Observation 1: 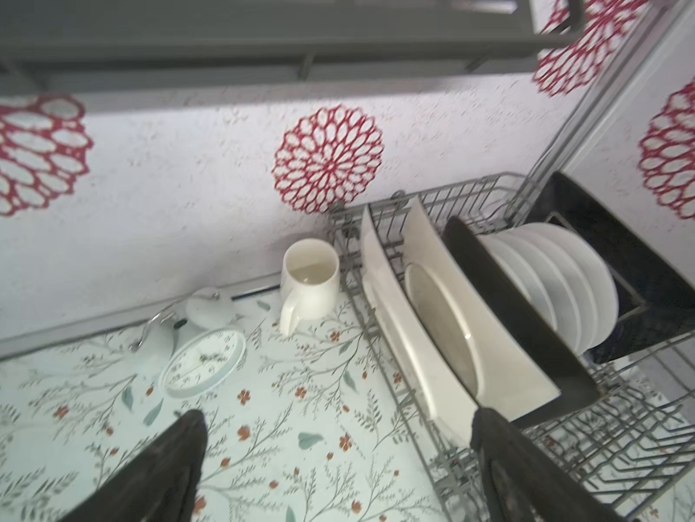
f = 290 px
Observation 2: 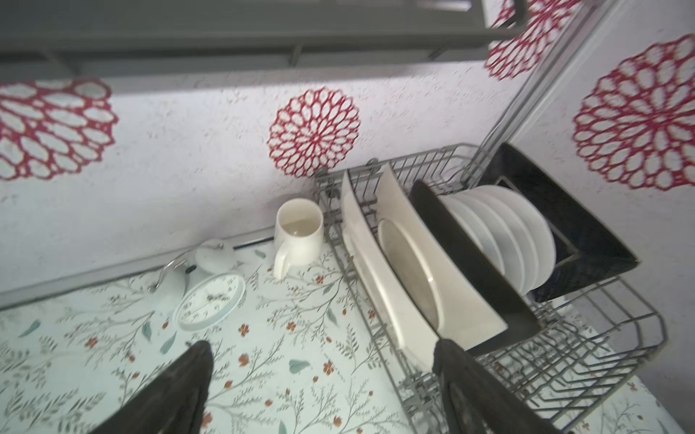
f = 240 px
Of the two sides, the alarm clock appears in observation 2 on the left.
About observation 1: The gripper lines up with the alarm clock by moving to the left.
